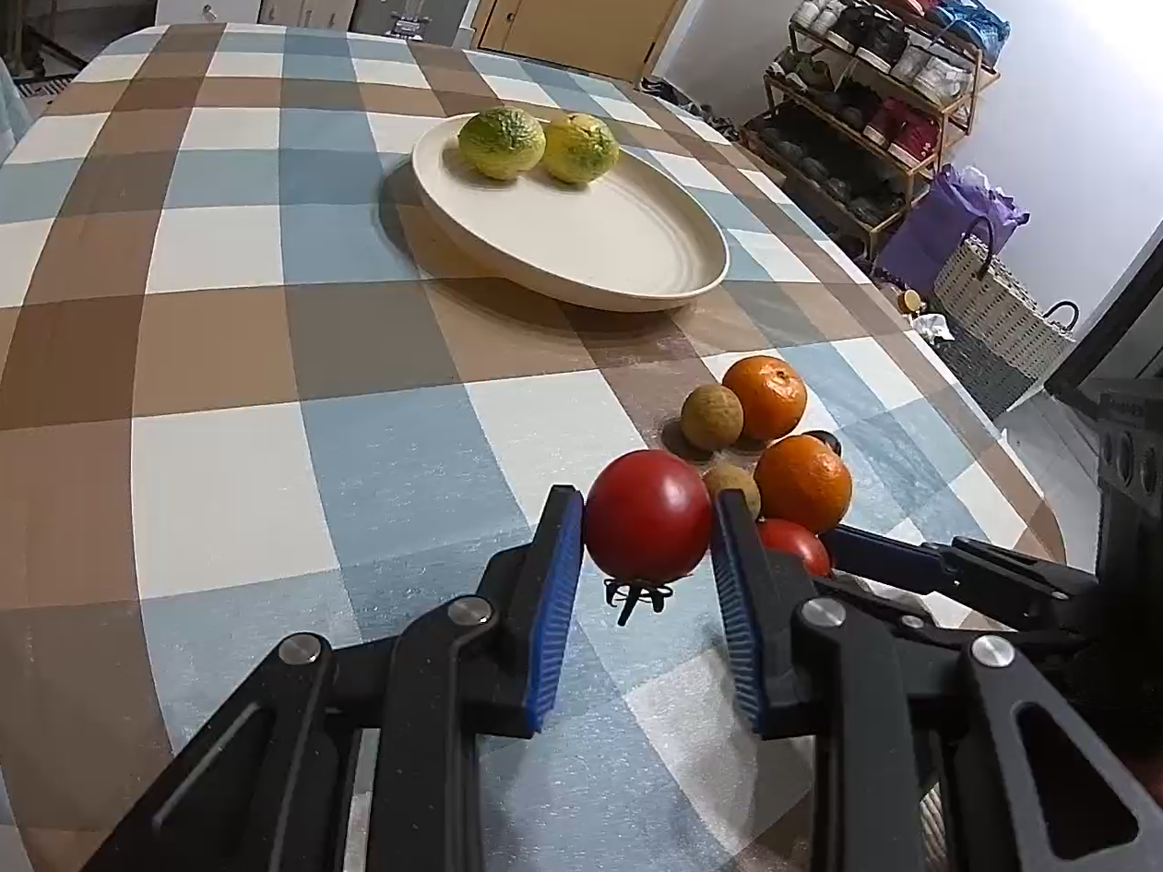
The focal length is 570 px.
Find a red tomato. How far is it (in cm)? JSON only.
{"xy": [648, 508], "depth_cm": 11.6}
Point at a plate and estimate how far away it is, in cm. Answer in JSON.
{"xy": [623, 242], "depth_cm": 34.9}
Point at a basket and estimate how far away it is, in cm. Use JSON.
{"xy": [1007, 341], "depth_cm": 104.8}
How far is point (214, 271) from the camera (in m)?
0.191
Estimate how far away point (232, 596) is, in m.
0.117
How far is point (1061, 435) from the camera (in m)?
1.882
